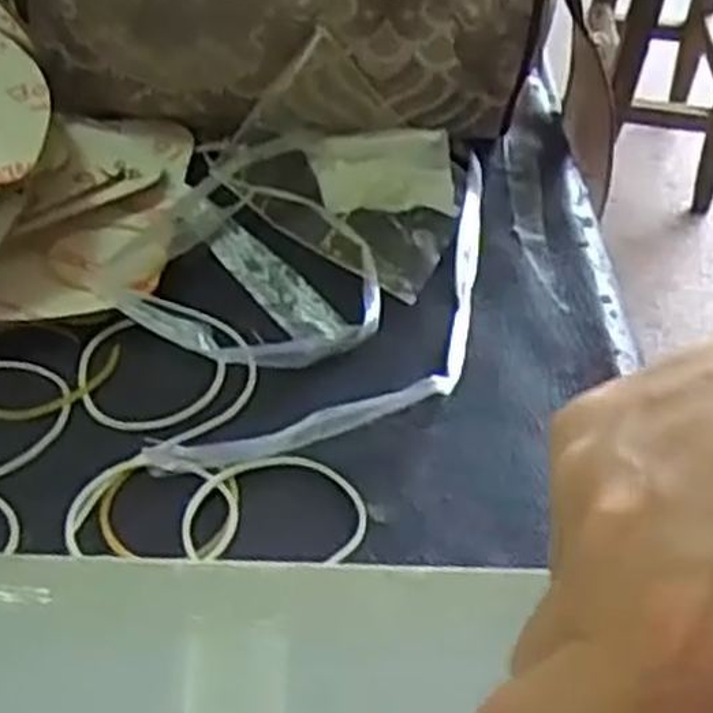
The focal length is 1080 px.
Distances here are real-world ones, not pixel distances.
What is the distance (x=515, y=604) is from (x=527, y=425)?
92 millimetres

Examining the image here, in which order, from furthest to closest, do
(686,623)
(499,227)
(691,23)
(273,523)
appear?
(691,23), (499,227), (273,523), (686,623)

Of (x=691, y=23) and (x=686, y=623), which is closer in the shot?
(x=686, y=623)

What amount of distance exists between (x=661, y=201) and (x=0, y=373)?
1.606 m

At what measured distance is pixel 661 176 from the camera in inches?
73.47

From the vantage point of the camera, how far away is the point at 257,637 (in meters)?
0.300

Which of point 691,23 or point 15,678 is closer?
point 15,678

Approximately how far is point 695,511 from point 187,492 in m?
0.193

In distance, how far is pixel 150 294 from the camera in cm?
40.5

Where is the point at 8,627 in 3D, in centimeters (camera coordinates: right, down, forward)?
(-9.3, 7.2, 29.5)

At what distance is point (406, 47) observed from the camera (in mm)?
444

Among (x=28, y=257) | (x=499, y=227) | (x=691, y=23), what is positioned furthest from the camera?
(x=691, y=23)

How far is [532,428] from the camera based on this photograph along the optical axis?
385 mm

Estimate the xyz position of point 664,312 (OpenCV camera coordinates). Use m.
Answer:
(0.458, -0.066, 1.598)

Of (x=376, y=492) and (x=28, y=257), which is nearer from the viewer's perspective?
(x=376, y=492)

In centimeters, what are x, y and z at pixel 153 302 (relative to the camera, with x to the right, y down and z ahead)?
(-7.5, -2.0, 40.1)

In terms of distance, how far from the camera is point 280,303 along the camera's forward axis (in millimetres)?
421

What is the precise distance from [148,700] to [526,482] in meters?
0.144

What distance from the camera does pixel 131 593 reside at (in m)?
0.302

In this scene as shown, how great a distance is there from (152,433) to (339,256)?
0.366ft

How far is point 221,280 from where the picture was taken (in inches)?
16.66

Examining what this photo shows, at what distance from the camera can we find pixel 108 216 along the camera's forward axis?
0.429m

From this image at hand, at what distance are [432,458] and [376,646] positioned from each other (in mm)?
87
